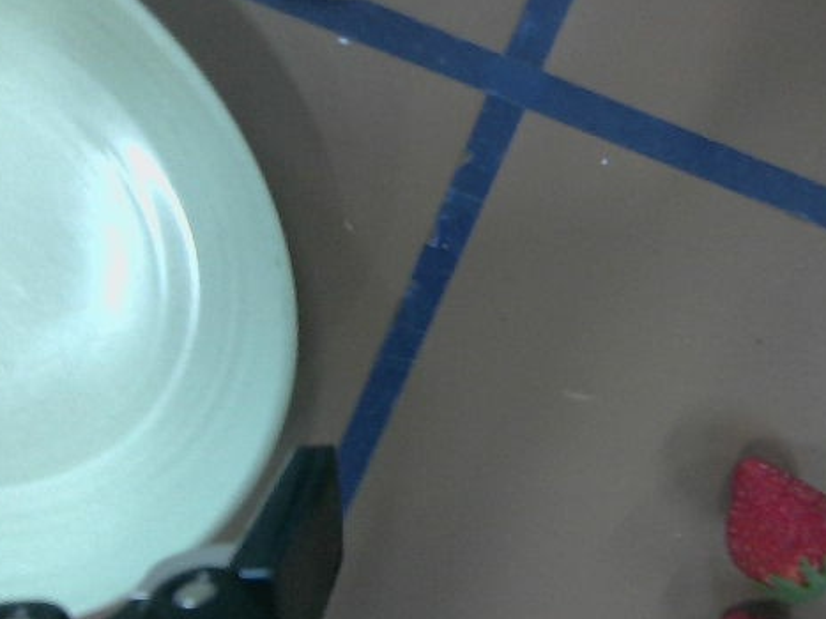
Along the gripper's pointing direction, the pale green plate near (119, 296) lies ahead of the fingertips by 2in.
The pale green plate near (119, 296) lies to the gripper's left.
